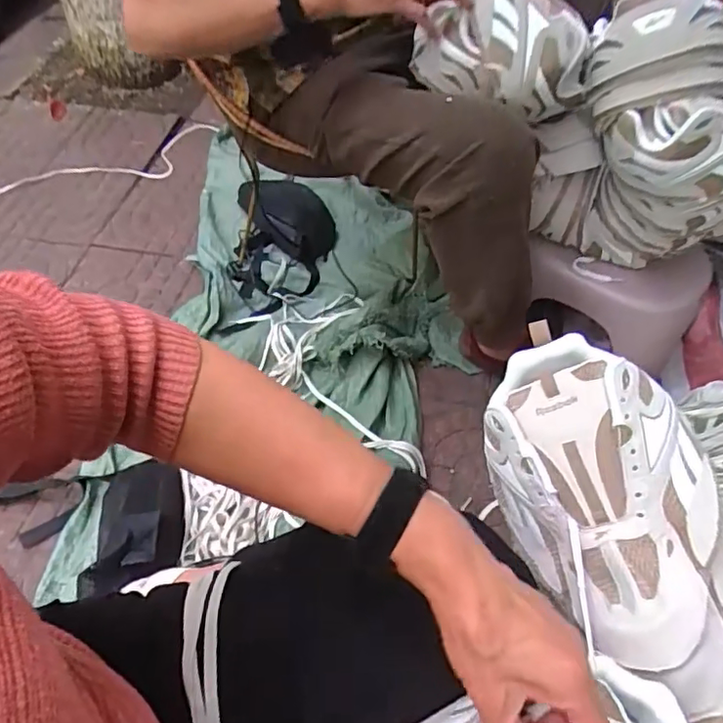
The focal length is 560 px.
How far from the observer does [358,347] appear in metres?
0.923

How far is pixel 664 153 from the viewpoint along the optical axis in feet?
1.918

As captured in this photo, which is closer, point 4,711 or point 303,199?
point 4,711

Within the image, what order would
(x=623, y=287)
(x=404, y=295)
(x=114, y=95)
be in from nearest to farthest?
1. (x=623, y=287)
2. (x=404, y=295)
3. (x=114, y=95)

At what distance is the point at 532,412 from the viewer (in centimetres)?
44.8

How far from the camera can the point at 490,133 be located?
0.564m

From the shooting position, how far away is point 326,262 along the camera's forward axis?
1.119 metres

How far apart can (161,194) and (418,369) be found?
28.56 inches

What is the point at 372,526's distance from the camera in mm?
433

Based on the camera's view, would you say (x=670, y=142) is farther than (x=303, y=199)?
No

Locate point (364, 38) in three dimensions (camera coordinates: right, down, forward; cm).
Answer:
(0.5, -43.2, 75.4)

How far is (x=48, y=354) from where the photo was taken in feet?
0.834

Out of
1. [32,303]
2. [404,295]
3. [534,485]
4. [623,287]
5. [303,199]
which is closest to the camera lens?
[32,303]

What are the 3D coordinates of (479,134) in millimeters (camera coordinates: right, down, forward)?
(119, -229, 568)

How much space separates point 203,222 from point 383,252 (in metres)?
0.379

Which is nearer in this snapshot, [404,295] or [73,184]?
[404,295]

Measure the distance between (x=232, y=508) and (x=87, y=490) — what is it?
22.2 centimetres

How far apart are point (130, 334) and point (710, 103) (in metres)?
0.597

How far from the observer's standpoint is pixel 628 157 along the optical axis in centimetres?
61.0

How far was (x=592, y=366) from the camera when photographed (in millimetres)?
427

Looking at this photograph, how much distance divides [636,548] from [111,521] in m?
0.628

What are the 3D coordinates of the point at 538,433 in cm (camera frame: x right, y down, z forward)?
(13.9, 5.6, 44.2)

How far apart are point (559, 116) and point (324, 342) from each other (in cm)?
48.7
